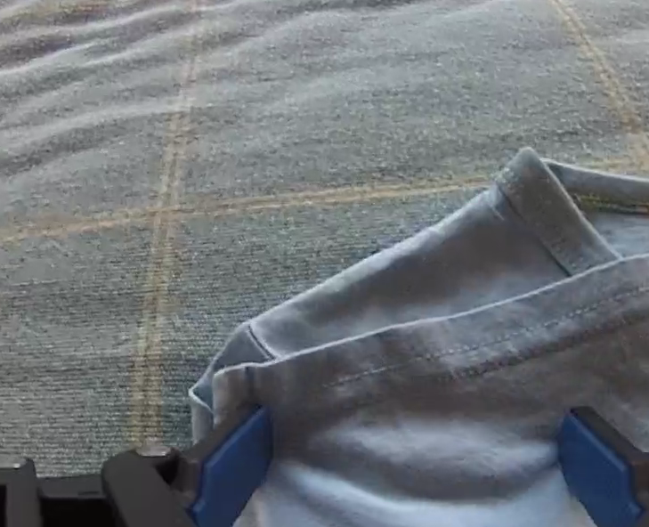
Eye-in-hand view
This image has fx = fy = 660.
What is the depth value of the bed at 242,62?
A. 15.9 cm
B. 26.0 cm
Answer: B. 26.0 cm
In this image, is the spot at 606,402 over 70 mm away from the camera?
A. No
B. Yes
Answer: B. Yes
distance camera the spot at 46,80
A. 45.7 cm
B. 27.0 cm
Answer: B. 27.0 cm
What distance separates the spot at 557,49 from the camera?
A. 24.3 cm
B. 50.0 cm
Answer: A. 24.3 cm
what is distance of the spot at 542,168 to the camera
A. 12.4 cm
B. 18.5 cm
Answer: B. 18.5 cm
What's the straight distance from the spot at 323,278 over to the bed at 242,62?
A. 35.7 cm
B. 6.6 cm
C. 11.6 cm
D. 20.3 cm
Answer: C. 11.6 cm
